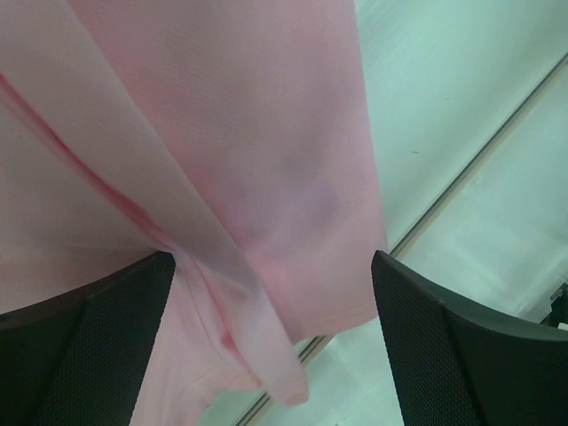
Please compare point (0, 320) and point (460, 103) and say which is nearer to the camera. point (0, 320)
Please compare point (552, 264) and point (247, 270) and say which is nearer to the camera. point (247, 270)
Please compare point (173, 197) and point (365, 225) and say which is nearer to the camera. point (173, 197)
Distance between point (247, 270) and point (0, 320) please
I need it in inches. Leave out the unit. 4.2
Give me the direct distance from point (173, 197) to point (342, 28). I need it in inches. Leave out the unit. 3.7
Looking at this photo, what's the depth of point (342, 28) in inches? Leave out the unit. 5.4
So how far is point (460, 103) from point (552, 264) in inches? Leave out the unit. 15.8
